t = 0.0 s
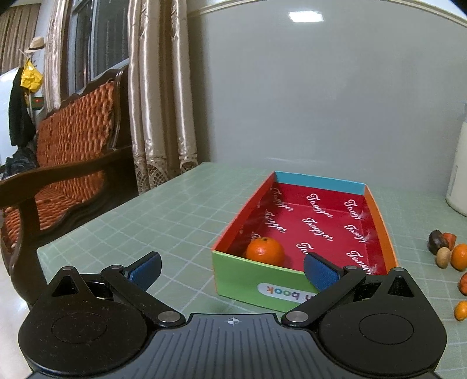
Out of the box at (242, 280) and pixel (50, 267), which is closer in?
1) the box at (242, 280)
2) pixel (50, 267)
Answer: 1
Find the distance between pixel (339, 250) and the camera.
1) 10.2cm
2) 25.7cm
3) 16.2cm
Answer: 2
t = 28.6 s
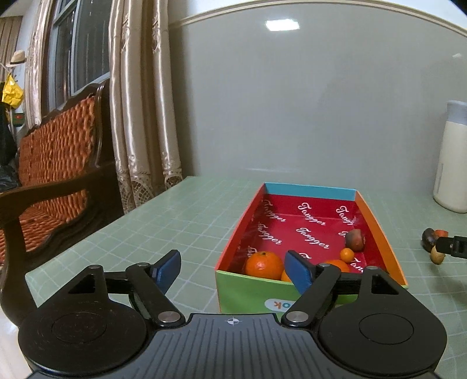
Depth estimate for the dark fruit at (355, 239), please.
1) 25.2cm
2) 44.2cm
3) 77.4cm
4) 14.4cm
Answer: 1
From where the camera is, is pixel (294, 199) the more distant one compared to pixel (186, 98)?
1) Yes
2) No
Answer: 2
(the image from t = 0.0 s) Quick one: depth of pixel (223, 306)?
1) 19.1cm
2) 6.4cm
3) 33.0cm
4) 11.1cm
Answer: 1
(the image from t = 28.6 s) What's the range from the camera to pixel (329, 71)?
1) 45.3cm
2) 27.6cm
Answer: 1
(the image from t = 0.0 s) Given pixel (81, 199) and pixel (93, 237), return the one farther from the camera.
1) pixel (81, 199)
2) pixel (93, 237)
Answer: 1
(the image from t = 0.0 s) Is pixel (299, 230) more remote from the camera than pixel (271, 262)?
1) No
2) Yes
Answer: 2
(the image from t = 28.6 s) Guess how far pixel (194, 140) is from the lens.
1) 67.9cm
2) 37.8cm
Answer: 1
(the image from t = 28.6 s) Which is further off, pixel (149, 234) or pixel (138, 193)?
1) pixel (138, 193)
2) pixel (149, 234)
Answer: 1
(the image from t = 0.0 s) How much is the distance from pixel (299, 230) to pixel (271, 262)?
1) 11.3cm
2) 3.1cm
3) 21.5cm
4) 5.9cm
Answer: 1
